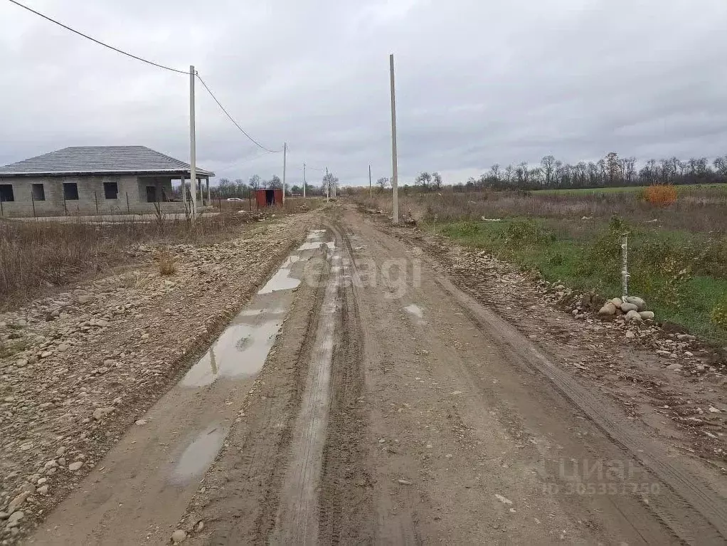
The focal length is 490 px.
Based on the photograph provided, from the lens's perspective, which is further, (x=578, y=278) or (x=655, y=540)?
(x=578, y=278)

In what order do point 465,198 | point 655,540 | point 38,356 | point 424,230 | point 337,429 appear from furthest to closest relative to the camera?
point 465,198 > point 424,230 > point 38,356 > point 337,429 > point 655,540

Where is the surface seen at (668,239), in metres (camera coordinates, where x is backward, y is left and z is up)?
(-12.88, -8.07, 0.88)

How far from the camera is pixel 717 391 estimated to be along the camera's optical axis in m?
4.82

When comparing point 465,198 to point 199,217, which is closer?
point 199,217

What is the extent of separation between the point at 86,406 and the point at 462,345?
430 centimetres

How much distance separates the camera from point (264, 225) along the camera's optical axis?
25219 millimetres

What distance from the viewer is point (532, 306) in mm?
8367

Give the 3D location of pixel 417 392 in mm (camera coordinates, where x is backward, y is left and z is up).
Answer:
(-4910, -549, -1206)

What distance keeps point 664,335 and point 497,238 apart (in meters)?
9.17

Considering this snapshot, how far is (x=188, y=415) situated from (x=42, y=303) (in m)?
5.76

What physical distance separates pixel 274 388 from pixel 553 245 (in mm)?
10782

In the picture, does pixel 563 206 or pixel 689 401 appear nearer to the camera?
pixel 689 401

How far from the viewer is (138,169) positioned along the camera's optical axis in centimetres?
3241

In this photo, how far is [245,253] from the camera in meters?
15.1

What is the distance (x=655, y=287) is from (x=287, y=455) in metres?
6.88

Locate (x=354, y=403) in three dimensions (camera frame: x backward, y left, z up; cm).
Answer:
(-467, 9, -126)

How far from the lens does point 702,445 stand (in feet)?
12.7

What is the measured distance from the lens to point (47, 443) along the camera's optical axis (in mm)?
4043

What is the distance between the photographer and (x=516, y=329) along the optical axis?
7.06m

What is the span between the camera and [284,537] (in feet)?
9.57

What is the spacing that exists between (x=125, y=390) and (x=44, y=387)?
3.23ft

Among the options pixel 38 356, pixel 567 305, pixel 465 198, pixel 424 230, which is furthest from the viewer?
pixel 465 198
